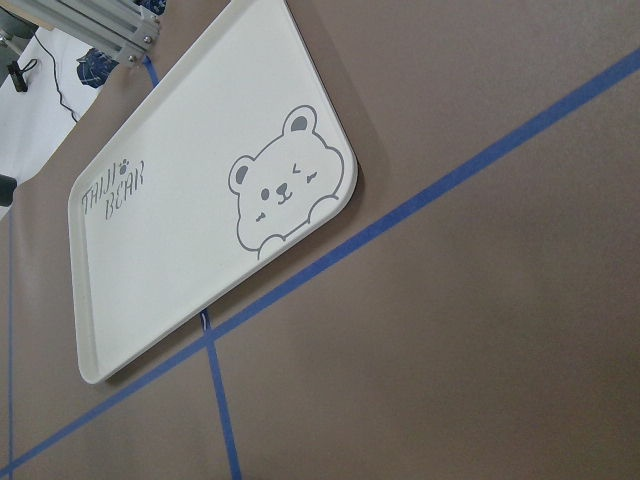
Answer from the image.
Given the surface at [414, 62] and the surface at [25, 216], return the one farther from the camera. the surface at [25, 216]
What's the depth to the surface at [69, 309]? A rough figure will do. 56 centimetres
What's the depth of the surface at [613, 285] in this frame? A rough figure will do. 22 centimetres
